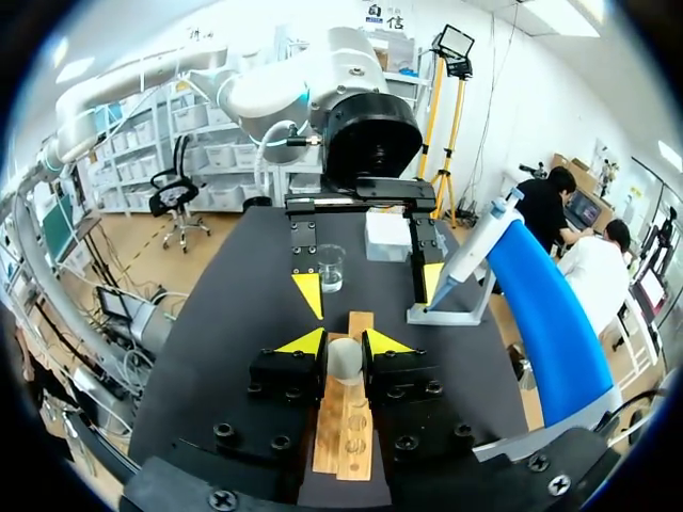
point (296,221) camera range:
17.8 cm.
point-to-point distance point (385,366)–point (162,249):
235.3 cm.
point (327,305) to point (203,192) dist:
213.5 cm.
point (489,90) vs point (385,366) depth delta:
148.1 cm.
point (203,192) camera distance:
189.6 cm.
closer one (point (327,305), point (162,249)):
Point (327,305).
depth reading for point (289,105):
24.3 cm.
